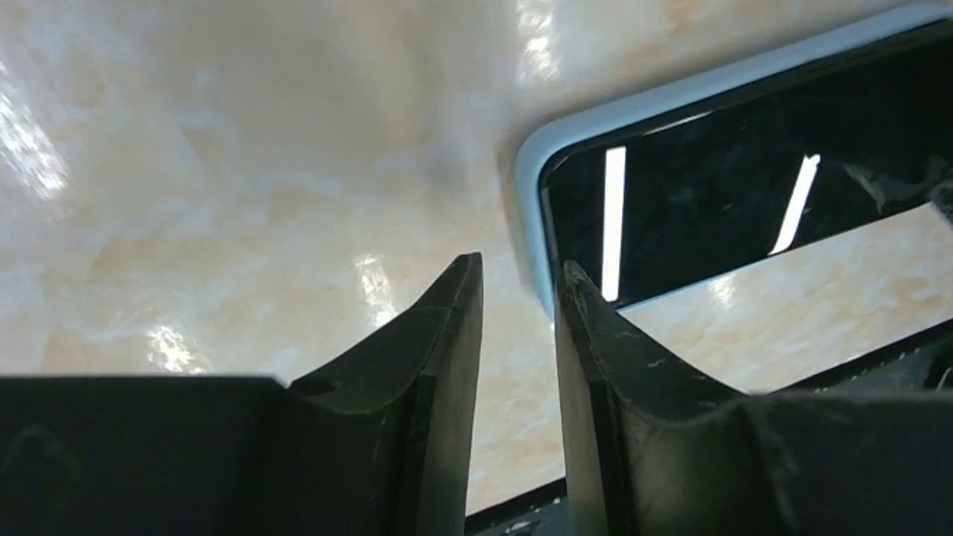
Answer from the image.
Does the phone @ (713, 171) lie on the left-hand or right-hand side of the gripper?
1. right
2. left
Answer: 1
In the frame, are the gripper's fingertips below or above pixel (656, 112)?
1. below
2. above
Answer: 1
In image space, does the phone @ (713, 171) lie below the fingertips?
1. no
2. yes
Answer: 1
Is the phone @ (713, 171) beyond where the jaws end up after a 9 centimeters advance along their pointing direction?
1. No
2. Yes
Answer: 1
